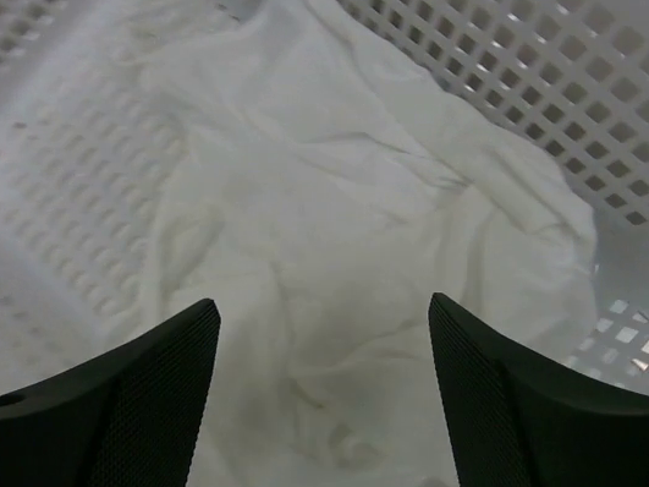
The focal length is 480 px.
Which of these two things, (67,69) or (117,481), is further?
(67,69)

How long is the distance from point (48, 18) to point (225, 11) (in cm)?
8.4

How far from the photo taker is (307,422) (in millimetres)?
218

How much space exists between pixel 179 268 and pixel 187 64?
104 mm

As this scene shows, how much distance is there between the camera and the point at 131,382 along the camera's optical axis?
0.296 feet

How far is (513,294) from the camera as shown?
210 mm

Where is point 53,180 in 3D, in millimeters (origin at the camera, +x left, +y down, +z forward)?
(138, -32, 247)

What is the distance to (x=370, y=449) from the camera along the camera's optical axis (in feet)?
0.687

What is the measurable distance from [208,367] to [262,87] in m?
0.153

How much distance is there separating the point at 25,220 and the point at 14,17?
94mm

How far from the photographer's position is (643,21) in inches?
5.22

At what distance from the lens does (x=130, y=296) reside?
0.235 metres

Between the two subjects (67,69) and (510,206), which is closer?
(510,206)

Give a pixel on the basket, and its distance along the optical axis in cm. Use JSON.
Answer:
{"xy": [532, 58], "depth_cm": 17.2}

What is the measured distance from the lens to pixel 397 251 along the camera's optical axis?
23.0 cm

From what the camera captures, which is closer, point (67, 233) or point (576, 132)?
point (576, 132)

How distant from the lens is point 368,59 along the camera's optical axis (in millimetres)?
232

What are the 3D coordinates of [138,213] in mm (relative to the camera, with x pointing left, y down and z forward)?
(94, -15, 245)
